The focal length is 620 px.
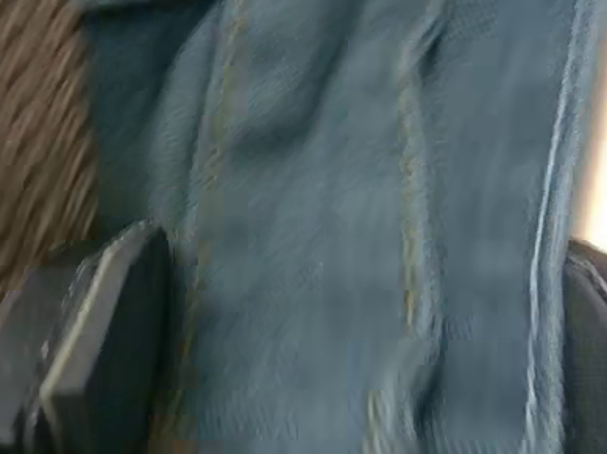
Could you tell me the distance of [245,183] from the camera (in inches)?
3.84

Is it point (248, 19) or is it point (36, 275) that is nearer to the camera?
point (36, 275)

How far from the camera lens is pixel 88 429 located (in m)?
0.061

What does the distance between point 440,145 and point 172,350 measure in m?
0.051

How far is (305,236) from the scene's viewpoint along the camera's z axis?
9.4 centimetres

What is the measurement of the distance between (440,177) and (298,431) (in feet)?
0.138

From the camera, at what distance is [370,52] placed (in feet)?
0.342

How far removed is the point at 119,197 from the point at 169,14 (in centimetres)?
3.2

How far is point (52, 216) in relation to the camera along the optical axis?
0.277 ft

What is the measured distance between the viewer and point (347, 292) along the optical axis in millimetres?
88

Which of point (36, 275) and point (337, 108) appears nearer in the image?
point (36, 275)

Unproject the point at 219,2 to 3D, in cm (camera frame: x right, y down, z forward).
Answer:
(-1.4, -3.8, 10.4)

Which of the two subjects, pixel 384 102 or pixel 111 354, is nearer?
pixel 111 354

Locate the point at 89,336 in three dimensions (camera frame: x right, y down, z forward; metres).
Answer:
(-0.022, 0.011, 0.064)

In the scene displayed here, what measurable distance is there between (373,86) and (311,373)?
4.8 centimetres

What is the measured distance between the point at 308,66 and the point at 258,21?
11mm

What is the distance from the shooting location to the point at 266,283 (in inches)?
3.65

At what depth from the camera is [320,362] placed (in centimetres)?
8.4

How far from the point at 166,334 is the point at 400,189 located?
41 mm

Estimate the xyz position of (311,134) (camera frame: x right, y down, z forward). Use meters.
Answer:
(0.001, -0.015, 0.100)

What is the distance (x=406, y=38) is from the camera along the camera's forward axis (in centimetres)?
10.4
